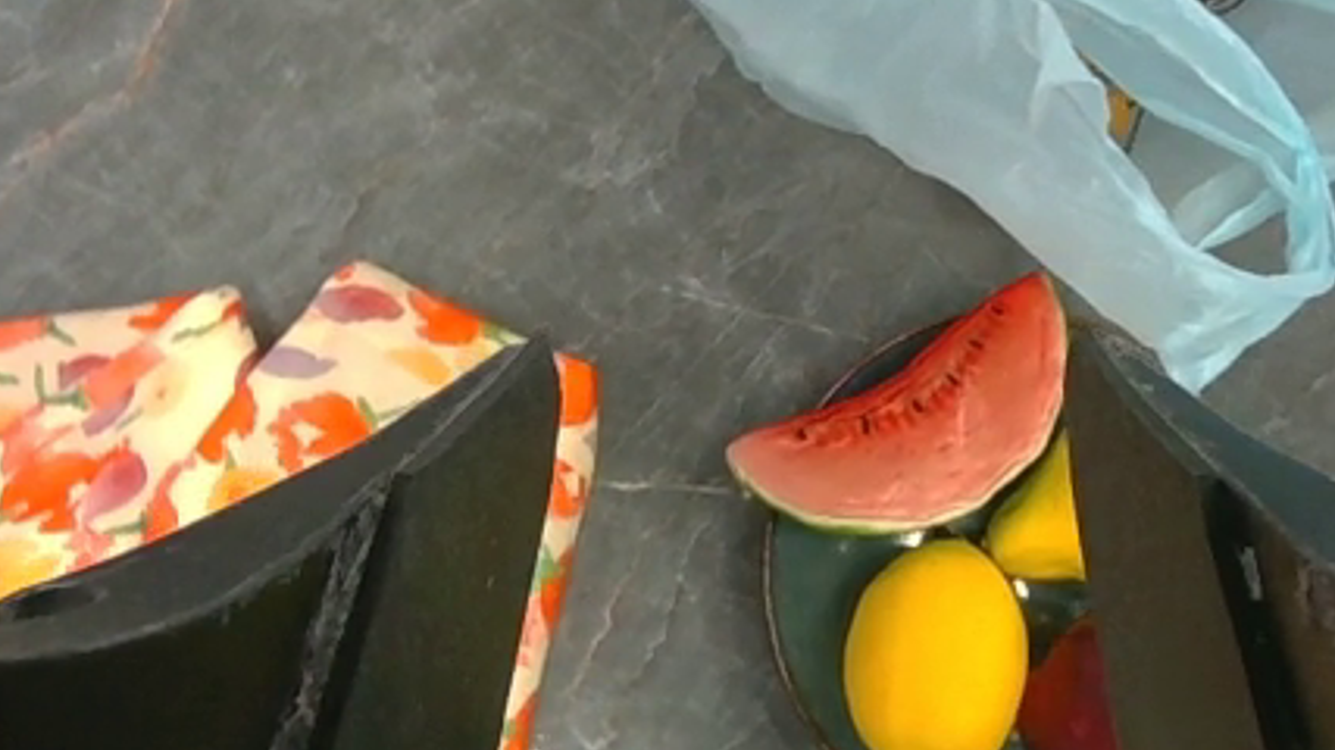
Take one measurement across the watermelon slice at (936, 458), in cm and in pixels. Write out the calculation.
True span ≈ 6.1 cm
Edge pixels: (890, 376), (968, 515)
Span in the image = sqrt((968 - 890)^2 + (515 - 376)^2) = 159 px
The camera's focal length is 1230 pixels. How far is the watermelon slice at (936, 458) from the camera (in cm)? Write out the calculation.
Distance from the camera = focal length * true span / span in the image = 1230 * 6.1 / 159 = 47.2 cm
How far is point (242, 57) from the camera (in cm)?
54.5
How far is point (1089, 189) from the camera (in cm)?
35.9
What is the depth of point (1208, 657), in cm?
9.5
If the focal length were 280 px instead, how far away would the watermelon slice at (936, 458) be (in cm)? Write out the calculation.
Distance from the camera = focal length * true span / span in the image = 280 * 6.1 / 159 = 10.7 cm
